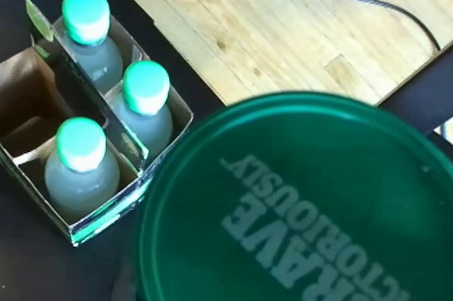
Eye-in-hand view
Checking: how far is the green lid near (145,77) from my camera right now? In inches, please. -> Somewhere near 12.1 inches.
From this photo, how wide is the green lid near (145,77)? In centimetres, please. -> The green lid near (145,77): about 2.6 centimetres.
